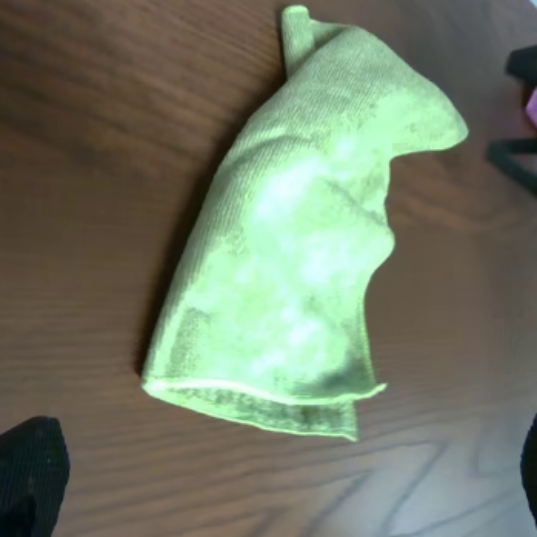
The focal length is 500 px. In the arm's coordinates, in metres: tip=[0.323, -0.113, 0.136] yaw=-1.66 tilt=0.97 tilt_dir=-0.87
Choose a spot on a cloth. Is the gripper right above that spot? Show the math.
Cloth: pixel (259, 353)
Spot straight below the gripper: (20, 387)
Gap right in the image ≈ 0.111 m
Gap up in the image ≈ 0.014 m
Image right, in the arm's axes = (cos(yaw), sin(yaw)) = (cos(-1.66), sin(-1.66)) = (-0.089, -0.996)
Image up, in the arm's axes = (-sin(yaw), cos(yaw)) = (0.996, -0.089)
Move = gap right * image right + gap up * image up = 0.111 * (-0.089, -0.996) + 0.014 * (0.996, -0.089) = (0.004, -0.112) m
Goal = tip + move = (0.323, -0.113) + (0.004, -0.112) = (0.327, -0.225) m
Distance to move = sqrt(0.004^2 + (-0.112)^2) = 0.112 m
Lined up (within 0.02 m)? 0.112 >= 0.02, so no
